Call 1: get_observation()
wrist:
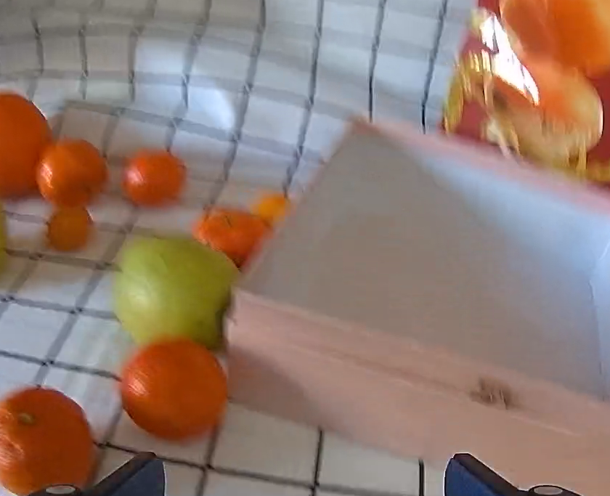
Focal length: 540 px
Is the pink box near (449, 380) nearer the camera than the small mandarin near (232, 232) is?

yep

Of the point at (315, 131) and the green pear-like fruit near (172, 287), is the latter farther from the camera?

nope

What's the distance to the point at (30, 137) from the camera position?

13.4 inches

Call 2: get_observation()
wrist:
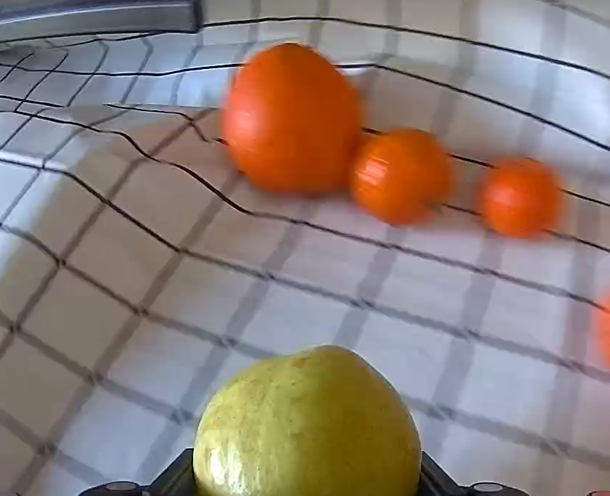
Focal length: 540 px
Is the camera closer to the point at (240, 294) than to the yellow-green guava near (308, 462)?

nope

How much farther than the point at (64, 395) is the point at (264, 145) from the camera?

1.5 inches

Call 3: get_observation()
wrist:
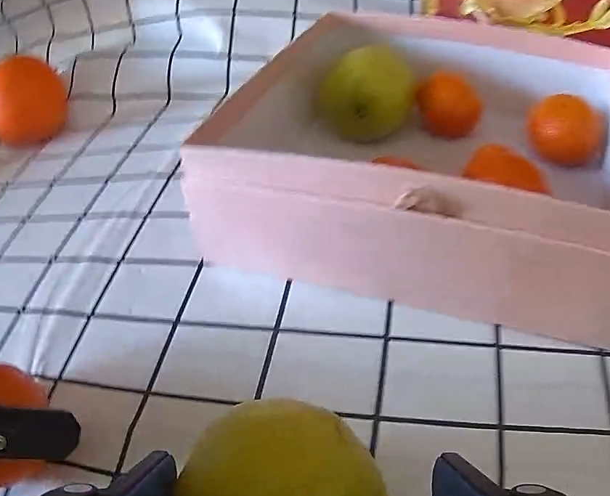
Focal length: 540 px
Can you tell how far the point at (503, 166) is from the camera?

9.4 inches

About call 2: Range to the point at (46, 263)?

9.4 inches

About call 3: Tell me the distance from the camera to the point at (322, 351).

8.7 inches

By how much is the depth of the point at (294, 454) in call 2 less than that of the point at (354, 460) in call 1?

5.1 inches

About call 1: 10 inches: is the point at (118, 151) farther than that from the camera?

yep

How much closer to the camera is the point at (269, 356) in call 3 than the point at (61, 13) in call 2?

2.5 inches

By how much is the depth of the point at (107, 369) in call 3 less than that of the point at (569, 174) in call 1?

4.8 inches

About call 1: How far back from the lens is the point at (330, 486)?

8.5 inches

